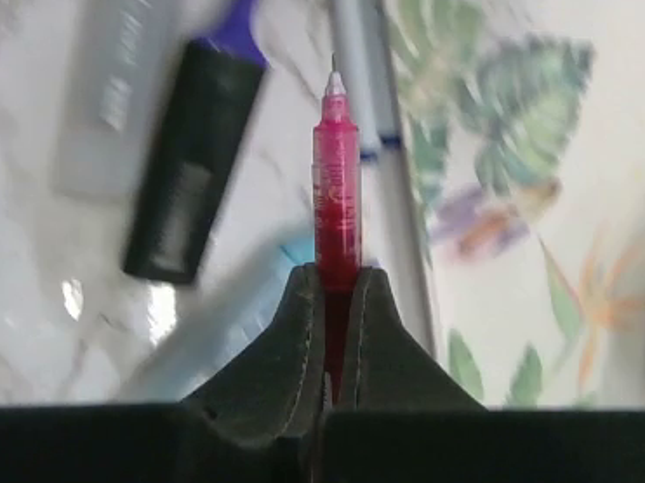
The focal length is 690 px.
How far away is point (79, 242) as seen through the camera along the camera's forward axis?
213 millimetres

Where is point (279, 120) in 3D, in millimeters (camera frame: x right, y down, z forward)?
(-14, -40, 227)

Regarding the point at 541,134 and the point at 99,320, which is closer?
the point at 99,320

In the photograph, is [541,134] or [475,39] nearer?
[475,39]

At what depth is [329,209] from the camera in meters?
0.14

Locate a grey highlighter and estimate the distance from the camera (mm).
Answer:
[120,59], 191 mm

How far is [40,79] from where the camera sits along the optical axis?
0.651 feet

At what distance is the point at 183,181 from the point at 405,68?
0.283 feet

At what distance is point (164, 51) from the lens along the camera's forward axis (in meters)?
0.20

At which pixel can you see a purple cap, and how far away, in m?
(237, 16), 0.202 m

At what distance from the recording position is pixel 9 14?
0.19 m

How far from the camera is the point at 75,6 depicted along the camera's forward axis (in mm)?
196

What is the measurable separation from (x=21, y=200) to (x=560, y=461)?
0.20 m

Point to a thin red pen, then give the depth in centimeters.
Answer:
(336, 172), 13.3 centimeters

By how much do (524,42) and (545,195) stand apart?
6.2 centimetres

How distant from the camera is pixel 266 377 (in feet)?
0.29

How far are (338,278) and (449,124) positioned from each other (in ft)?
0.42

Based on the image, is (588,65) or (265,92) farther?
(588,65)

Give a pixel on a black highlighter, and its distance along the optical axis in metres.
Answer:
(188, 181), 0.207 metres

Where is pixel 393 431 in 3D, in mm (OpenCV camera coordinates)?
(4, 9, 34)

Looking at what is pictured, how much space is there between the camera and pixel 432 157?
0.25 meters
